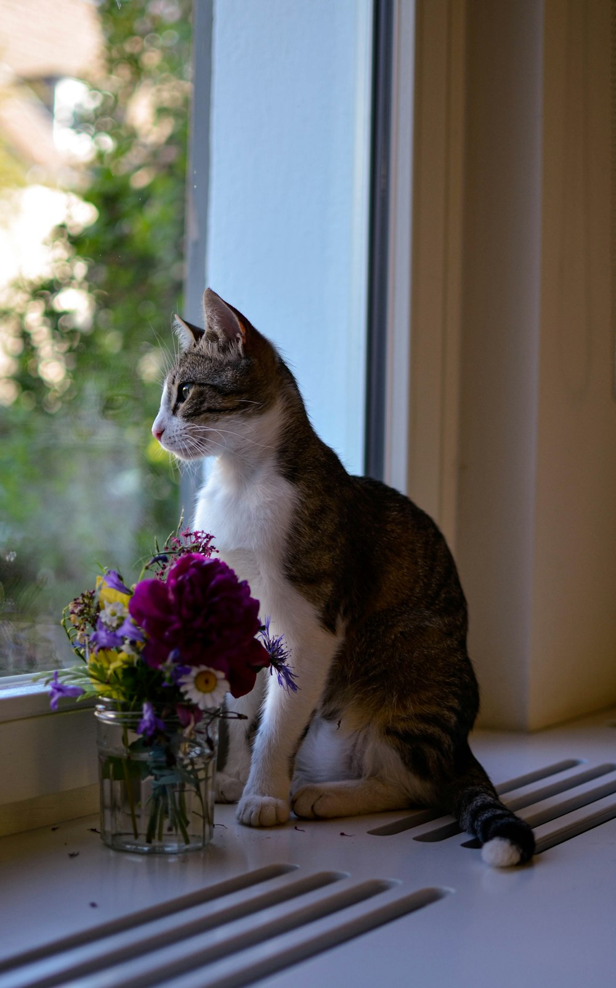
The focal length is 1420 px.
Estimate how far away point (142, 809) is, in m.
0.870
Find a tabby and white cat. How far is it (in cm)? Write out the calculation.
Location: (330, 605)
Opposite edges: (204, 297), (488, 862)
Apparent span = sqrt((488 - 204)^2 + (862 - 297)^2) = 632 px
Real span ≈ 44.2 cm
Depth = focal length * real span / apparent span = 1420 * 44.2 / 632 = 99.3 cm
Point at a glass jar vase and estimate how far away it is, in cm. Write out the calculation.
Location: (154, 782)
Opposite edges: (137, 713), (174, 854)
Apparent span = sqrt((174 - 137)^2 + (854 - 713)^2) = 146 px
Real span ≈ 8.9 cm
Depth = focal length * real span / apparent span = 1420 * 8.9 / 146 = 86.6 cm
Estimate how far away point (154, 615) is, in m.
0.831
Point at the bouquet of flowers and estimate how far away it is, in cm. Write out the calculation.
Location: (166, 673)
Opposite edges: (137, 847), (187, 530)
Apparent span = sqrt((187 - 137)^2 + (847 - 530)^2) = 321 px
Real span ≈ 19.3 cm
Depth = focal length * real span / apparent span = 1420 * 19.3 / 321 = 85.4 cm
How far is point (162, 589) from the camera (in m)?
0.838
